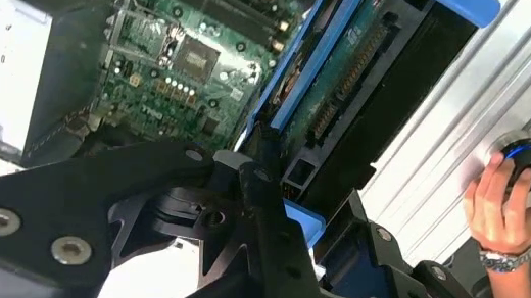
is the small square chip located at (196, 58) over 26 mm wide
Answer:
Yes
